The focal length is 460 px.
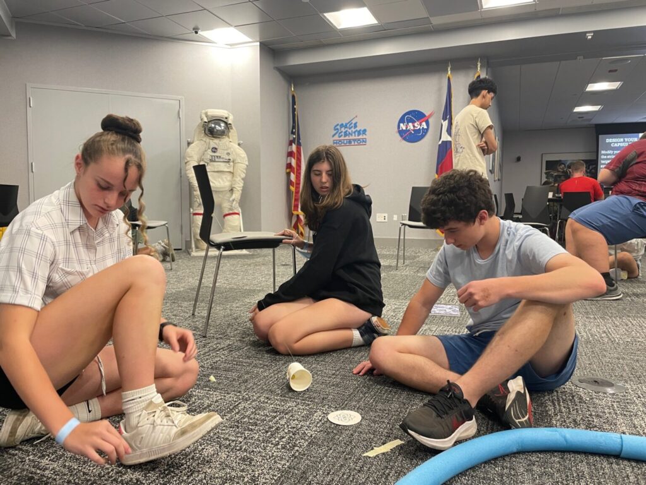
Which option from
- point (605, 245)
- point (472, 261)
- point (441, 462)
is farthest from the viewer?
point (605, 245)

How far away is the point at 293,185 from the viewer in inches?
263

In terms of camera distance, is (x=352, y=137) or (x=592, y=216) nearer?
(x=592, y=216)

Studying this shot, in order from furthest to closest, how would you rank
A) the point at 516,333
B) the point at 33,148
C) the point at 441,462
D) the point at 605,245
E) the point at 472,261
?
the point at 33,148, the point at 605,245, the point at 472,261, the point at 516,333, the point at 441,462

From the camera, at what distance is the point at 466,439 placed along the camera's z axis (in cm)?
116

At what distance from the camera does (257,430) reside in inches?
48.3

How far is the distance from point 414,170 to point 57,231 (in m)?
5.55

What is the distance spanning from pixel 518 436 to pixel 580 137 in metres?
12.6

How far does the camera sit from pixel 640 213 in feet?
9.37

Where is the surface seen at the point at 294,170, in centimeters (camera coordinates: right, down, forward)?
(-40, -103, 660)

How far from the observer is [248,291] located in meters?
3.25

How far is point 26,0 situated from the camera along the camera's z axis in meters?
4.54

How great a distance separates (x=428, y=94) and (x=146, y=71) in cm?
356

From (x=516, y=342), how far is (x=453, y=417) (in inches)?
9.7

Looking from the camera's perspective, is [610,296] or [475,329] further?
[610,296]

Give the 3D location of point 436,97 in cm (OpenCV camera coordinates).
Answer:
(147, -187, 600)

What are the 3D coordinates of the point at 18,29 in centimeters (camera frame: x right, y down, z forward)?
(-329, -230, 502)

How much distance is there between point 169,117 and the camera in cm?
584

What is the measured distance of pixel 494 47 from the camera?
211 inches

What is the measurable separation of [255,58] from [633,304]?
4974mm

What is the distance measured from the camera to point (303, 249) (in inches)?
87.3

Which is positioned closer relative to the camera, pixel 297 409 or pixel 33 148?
pixel 297 409

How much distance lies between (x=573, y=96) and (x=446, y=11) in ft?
16.0
